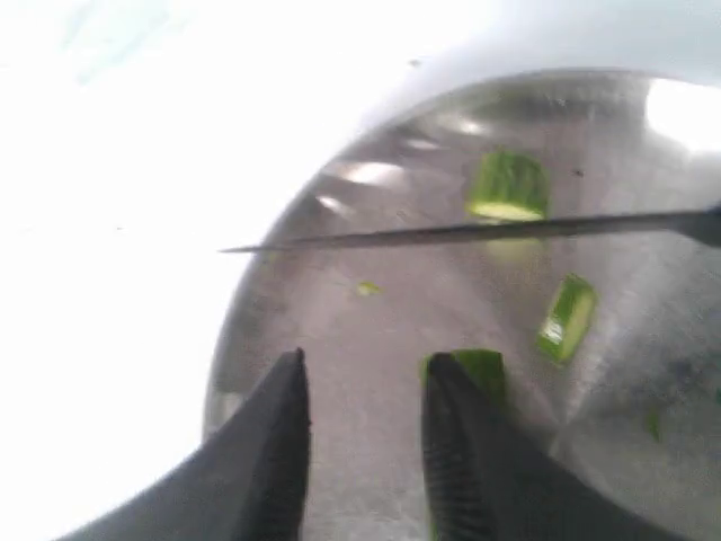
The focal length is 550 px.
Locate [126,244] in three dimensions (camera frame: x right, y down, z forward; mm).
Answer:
(-113, -1, 272)

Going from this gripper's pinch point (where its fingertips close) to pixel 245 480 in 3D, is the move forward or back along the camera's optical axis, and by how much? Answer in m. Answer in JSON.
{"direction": "back", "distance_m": 0.048}

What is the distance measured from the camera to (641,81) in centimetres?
22.0

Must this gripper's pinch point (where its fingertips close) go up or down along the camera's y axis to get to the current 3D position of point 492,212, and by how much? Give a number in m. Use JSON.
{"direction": "up", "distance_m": 0.045}

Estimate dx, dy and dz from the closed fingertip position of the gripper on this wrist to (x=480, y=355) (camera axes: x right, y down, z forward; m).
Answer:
(0.043, 0.008, 0.082)

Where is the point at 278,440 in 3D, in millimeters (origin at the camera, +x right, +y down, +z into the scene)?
(-12, 29, 83)

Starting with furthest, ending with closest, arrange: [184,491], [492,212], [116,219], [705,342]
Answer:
[116,219] → [492,212] → [705,342] → [184,491]

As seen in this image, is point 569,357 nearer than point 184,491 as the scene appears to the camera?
No

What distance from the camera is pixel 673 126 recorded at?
20.9cm

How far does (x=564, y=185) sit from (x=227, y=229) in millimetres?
147

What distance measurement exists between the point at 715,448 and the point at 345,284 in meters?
0.137

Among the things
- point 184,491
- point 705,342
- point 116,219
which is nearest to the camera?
point 184,491

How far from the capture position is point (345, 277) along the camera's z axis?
0.229 m

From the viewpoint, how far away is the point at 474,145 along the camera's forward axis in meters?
0.230

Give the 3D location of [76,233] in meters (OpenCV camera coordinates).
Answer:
(-0.143, -0.006, 0.284)

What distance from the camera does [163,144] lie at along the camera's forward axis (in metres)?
0.285

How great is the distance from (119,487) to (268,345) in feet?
0.282

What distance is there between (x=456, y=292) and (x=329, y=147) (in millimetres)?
88

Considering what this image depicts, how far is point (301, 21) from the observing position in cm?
28.3

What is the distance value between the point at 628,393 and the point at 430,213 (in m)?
0.096

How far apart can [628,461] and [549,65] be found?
0.507 feet

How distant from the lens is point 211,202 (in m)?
0.264

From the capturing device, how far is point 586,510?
0.064 metres

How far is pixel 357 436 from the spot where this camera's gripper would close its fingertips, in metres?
0.096

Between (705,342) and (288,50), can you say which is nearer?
(705,342)

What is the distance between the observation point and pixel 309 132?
25.9cm
